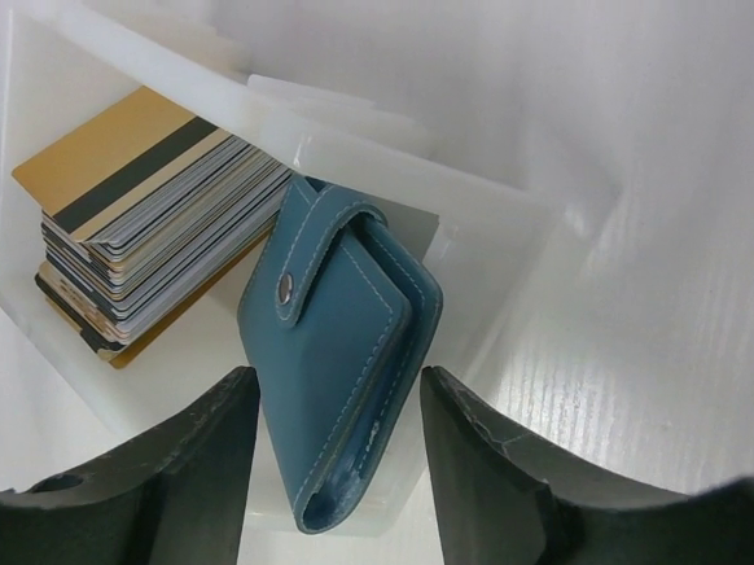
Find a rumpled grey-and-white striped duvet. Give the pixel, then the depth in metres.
not in the image
Give the pixel coordinates of any credit cards.
(147, 207)
How far into the scene is the card holder, counting from the camera? Use metres. No need to be exact.
0.15 m
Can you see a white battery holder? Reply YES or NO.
NO
